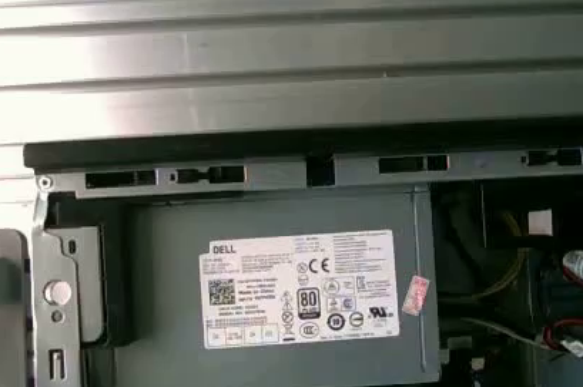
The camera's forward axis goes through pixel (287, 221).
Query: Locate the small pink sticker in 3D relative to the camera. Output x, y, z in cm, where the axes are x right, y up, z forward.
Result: (5.1, -3.1, 22.5)
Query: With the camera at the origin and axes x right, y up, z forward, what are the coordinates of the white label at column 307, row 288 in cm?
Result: (0.8, -2.7, 22.4)
